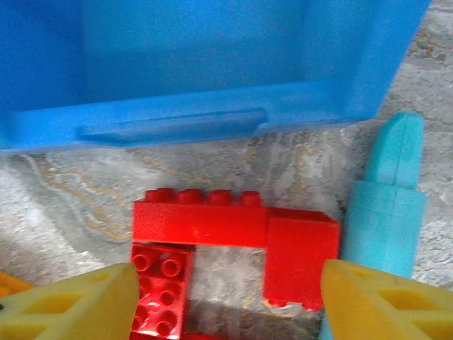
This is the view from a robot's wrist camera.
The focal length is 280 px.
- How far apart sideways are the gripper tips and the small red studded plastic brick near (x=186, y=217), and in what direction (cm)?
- 2.0 cm to the left
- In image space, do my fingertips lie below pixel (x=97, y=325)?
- no
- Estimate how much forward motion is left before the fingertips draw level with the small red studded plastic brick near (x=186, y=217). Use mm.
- 38 mm
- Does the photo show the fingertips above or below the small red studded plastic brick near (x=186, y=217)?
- below
